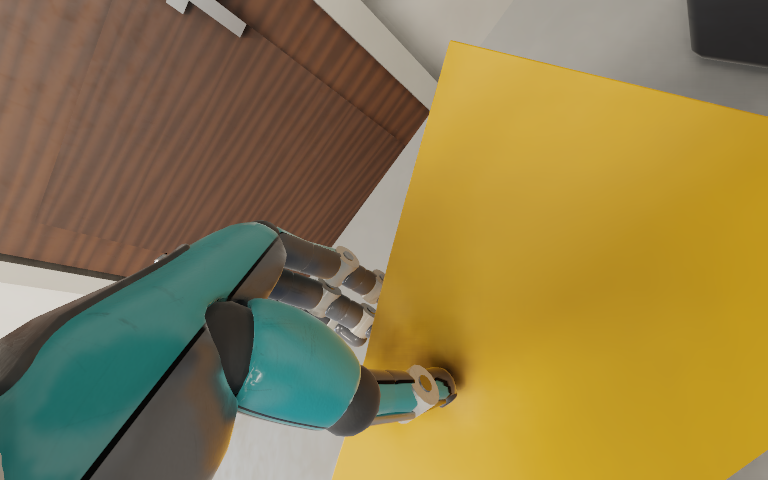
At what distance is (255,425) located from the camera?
0.35m

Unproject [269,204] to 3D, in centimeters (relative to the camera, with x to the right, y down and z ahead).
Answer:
(-35.3, -10.9, 95.9)

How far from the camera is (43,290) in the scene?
912 mm

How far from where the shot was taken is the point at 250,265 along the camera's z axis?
2.64 inches

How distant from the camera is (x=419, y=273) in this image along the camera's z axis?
8.2 cm

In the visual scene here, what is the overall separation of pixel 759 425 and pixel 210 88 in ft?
2.99

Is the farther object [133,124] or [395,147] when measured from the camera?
[395,147]

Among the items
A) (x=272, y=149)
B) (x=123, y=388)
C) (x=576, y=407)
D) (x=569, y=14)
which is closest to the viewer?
(x=123, y=388)

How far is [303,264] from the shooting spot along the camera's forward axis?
0.310 ft

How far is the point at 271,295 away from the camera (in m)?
0.10

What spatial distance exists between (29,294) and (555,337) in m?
1.36

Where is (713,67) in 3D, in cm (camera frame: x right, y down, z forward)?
(16.6, -8.7, 15.7)

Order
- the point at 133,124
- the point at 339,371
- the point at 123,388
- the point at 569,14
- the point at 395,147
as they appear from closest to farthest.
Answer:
the point at 123,388, the point at 339,371, the point at 569,14, the point at 133,124, the point at 395,147

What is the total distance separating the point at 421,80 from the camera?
2.975 feet

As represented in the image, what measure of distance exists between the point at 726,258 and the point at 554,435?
6.3 centimetres

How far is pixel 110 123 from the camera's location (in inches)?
27.25

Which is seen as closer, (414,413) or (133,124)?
(414,413)

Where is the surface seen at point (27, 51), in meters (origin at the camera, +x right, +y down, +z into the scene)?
(-0.672, -0.355, 0.586)

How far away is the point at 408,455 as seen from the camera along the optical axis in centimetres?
11.0

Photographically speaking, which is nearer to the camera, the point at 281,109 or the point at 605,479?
the point at 605,479

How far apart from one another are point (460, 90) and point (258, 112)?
33.84 inches

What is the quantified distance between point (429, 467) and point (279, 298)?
8.0cm

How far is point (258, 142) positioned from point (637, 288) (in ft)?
2.98
